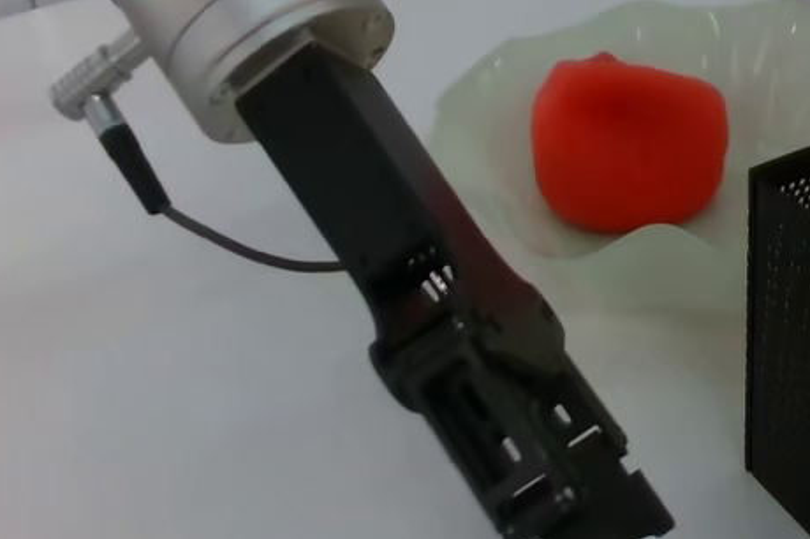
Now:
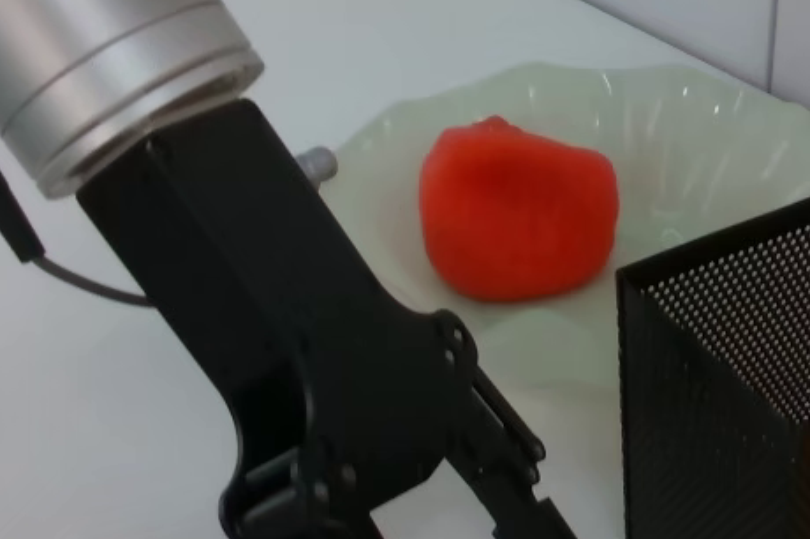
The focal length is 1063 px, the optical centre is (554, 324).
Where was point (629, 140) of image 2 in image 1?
[735, 77]
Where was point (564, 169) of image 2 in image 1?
[676, 99]
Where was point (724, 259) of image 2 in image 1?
out of view
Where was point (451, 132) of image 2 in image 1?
[564, 65]
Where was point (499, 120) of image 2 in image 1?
[608, 56]
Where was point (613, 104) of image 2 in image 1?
[720, 42]
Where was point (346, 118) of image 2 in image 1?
[450, 66]
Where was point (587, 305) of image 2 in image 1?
[696, 235]
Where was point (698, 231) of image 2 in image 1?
hidden
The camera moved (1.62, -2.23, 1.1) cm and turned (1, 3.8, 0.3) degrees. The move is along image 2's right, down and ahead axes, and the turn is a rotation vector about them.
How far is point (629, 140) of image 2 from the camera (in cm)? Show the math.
In image 1: (735, 77)
Lens distortion: small
With the camera's turn undone = (735, 77) rotated by (-1, -3.8, -0.3) degrees = (661, 98)
Disparity in y = 98 − 140 = -42 px
Pixels from centre = 98 − 324 = -226 px
Depth = (focal length × move down − pixels from centre × move ahead) / disparity = (1063 × (-2.23) − (-226) × 1.1) / (-42) = (-2370.49 − (-248.6)) / (-42) = -2121.89 / (-42) = 50.5 cm
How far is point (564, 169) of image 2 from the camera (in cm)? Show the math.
In image 1: (676, 99)
Lens distortion: small
With the camera's turn undone = (676, 99) rotated by (-1, -3.8, -0.3) degrees = (604, 119)
Disparity in y = 119 − 169 = -50 px
Pixels from centre = 119 − 324 = -205 px
Depth = (focal length × move down − pixels from centre × move ahead) / disparity = (1063 × (-2.23) − (-205) × 1.1) / (-50) = (-2370.49 − (-225.5)) / (-50) = -2144.99 / (-50) = 42.9 cm
